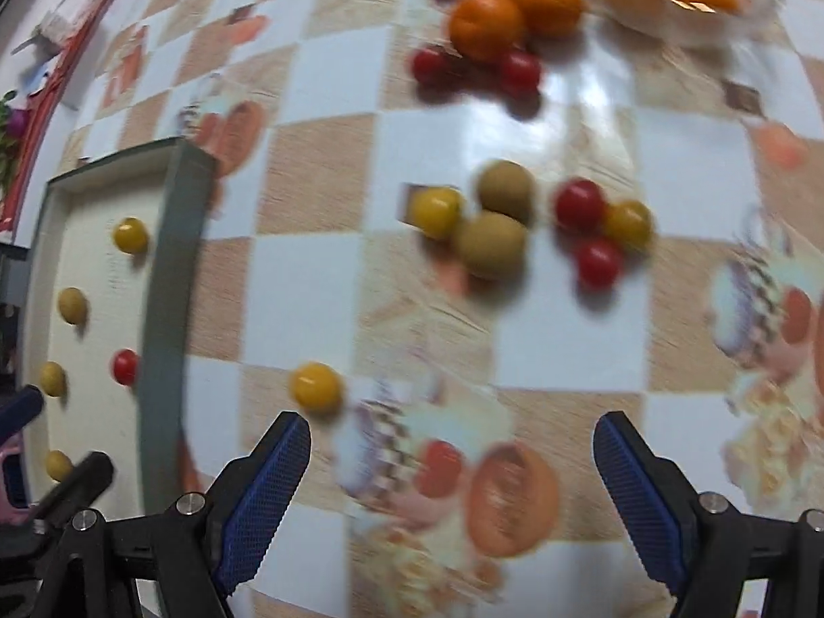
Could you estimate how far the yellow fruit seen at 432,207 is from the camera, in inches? 6.3 in
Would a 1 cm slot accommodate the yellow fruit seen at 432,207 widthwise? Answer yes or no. No
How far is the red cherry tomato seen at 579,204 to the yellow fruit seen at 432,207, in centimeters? 5.7 cm
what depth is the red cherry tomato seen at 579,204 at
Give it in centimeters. 14.9 cm
